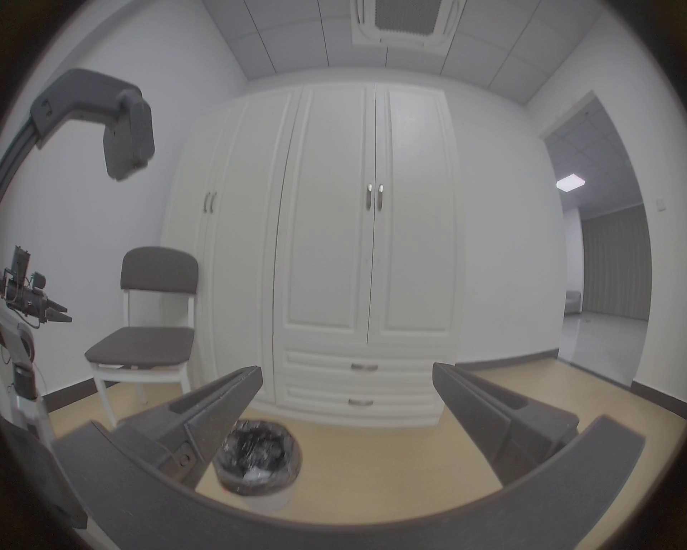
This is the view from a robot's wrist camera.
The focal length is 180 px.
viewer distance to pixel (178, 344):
507 mm
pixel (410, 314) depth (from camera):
707 mm
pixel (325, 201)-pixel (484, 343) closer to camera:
Pixel (325, 201)
